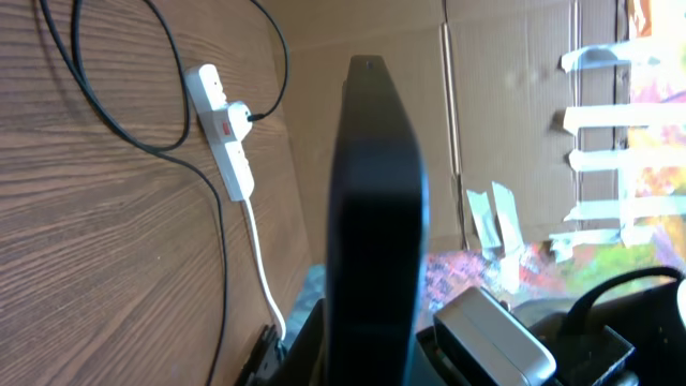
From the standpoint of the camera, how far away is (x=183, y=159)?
438mm

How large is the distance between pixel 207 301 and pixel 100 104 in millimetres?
264

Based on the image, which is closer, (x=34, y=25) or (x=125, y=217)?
(x=34, y=25)

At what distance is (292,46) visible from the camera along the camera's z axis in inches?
35.67

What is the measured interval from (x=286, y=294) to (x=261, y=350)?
0.199 metres

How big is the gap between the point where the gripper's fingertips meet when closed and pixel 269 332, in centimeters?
57.3

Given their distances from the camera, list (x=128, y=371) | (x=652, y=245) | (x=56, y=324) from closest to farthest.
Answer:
1. (x=56, y=324)
2. (x=128, y=371)
3. (x=652, y=245)

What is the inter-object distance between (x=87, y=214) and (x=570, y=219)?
1067 mm

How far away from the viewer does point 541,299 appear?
1.010m

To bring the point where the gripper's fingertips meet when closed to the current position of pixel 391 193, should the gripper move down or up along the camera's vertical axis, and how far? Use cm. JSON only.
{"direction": "up", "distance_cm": 3.4}

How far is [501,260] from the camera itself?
991mm

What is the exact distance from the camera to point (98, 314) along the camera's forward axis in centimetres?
28.6

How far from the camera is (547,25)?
0.841 metres

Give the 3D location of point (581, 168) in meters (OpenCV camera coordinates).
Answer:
(0.629, -0.065, 0.915)

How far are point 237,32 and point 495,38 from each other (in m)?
0.617

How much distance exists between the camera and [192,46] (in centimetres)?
49.7

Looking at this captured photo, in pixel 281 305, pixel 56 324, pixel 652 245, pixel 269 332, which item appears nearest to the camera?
pixel 56 324

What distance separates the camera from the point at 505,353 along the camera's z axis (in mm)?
128

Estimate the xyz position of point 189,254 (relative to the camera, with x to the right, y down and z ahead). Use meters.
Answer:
(-0.189, 0.075, 0.424)

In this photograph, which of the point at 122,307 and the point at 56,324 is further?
the point at 122,307

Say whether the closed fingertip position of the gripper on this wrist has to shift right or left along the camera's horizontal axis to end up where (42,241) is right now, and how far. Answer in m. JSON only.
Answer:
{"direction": "left", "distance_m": 0.216}

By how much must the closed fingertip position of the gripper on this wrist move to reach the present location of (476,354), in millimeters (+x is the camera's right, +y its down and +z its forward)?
(52, 28, 38)

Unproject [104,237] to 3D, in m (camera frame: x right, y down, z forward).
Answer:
(-0.209, 0.039, 0.302)

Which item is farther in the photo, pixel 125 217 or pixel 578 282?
pixel 578 282

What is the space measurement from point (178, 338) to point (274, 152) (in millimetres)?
505

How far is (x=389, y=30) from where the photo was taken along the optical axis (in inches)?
34.45

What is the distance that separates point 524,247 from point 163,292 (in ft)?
3.049
